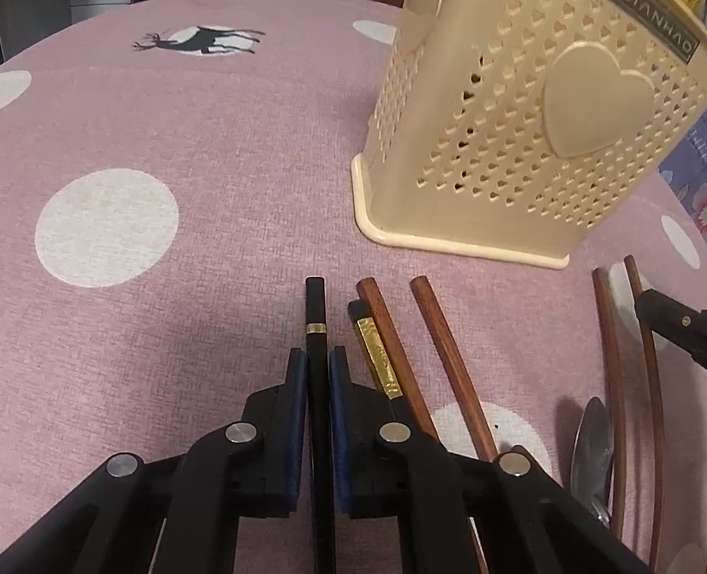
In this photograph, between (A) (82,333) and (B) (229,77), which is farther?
(B) (229,77)

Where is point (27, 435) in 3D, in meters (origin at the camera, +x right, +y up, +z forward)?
(-0.108, -0.054, 0.089)

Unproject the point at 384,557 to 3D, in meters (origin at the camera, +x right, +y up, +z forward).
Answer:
(0.013, -0.090, 0.105)

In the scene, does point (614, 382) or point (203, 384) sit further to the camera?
point (614, 382)

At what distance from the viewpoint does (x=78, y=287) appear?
4.85 inches

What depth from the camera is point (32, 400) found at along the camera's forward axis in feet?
0.314

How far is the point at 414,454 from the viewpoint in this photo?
0.243ft

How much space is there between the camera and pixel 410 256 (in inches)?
6.96

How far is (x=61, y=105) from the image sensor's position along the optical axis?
172mm

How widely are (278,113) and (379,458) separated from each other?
0.201 meters

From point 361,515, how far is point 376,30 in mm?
415

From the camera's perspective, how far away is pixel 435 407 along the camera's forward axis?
14.0 cm

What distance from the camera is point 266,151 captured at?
0.190m

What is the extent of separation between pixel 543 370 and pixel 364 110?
0.624 ft

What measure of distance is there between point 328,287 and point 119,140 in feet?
0.457

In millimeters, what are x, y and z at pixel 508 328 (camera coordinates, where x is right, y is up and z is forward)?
(73, -20, 169)

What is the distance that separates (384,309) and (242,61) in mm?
215

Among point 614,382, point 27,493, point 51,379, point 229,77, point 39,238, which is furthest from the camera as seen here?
point 229,77

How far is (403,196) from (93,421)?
0.145 m

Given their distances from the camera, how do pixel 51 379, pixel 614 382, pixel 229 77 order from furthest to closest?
pixel 229 77, pixel 614 382, pixel 51 379

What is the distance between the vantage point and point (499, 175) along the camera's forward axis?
145 millimetres

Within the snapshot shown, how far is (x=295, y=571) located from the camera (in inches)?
3.79
